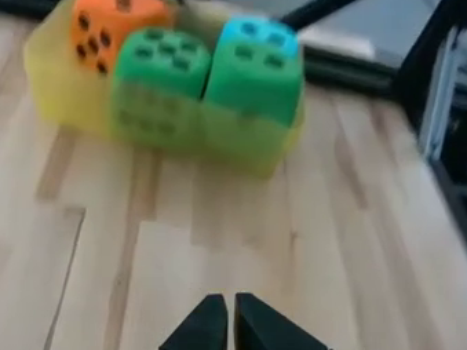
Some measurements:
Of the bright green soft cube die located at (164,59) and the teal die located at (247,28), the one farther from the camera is the teal die.
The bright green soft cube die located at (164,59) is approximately 7.6 cm in width.
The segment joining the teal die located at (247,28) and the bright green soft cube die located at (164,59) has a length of 13.1 cm.
